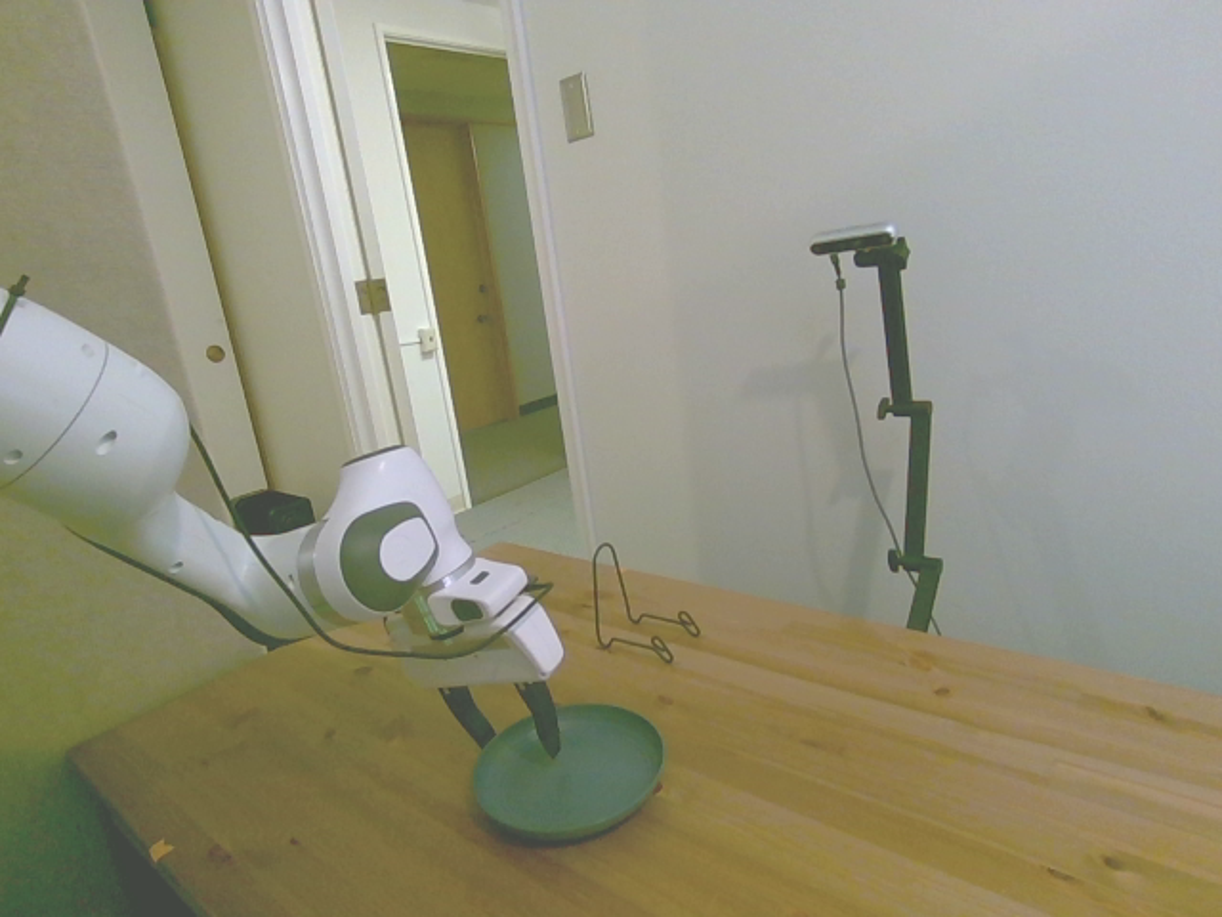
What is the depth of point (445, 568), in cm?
70.6
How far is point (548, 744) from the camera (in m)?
0.75
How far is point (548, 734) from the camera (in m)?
0.75
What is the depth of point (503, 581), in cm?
70.4
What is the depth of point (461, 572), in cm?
71.5
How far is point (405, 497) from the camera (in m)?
0.68
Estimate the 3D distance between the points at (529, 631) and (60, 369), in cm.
41.6
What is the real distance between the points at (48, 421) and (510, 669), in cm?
43.3
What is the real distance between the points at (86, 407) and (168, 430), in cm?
4.9
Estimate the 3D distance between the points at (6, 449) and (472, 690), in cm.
49.8
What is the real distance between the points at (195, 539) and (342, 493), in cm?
11.8
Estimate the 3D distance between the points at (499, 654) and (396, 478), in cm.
19.4
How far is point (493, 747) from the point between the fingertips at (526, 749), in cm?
4.1
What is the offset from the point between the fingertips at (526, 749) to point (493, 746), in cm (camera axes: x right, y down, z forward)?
-3.7, 0.3, 1.9
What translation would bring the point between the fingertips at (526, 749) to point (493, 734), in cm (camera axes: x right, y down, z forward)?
-3.8, -0.8, 2.2
